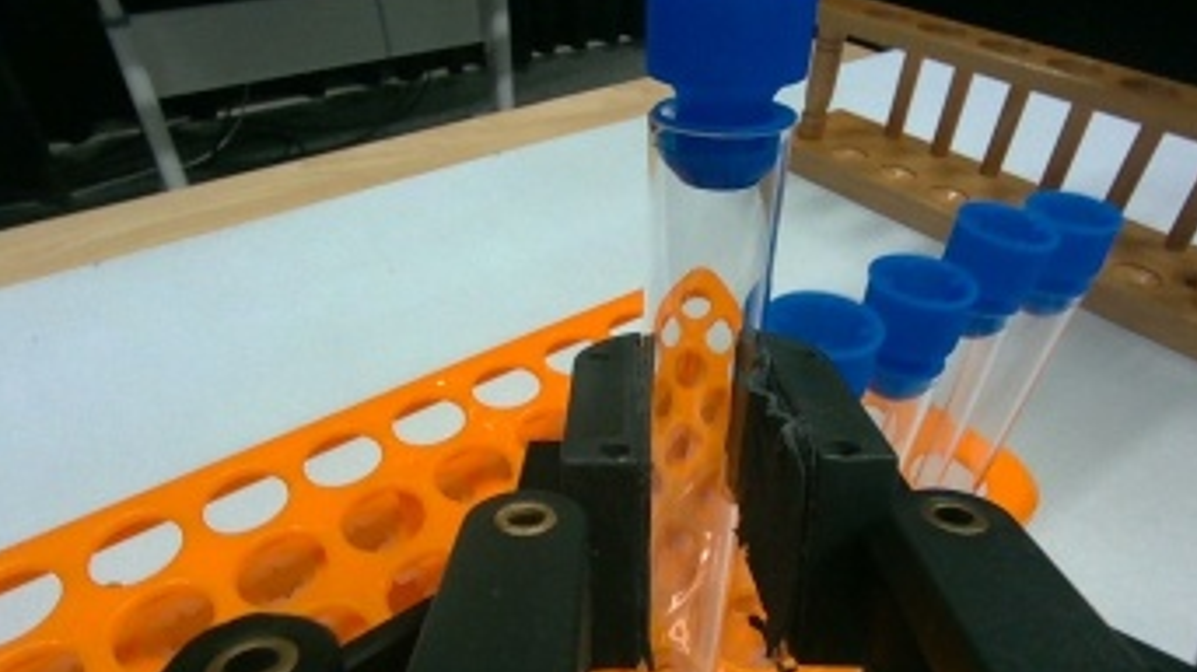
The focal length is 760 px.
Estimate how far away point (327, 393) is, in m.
0.268
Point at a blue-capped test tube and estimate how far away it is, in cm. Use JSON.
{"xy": [1002, 243], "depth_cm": 12.1}
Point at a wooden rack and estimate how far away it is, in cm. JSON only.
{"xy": [1191, 295], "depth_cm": 30.9}
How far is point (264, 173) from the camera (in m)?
0.439
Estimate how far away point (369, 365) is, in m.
0.281
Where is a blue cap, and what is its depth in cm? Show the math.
Position in the image: (925, 288)
Edge pixels: (920, 257), (920, 393)
Apparent size = 393 - 257 = 136 px
Physical size: about 2.2 cm
Depth = focal length * physical size / apparent size = 760 * 2.2 / 136 = 12.3 cm
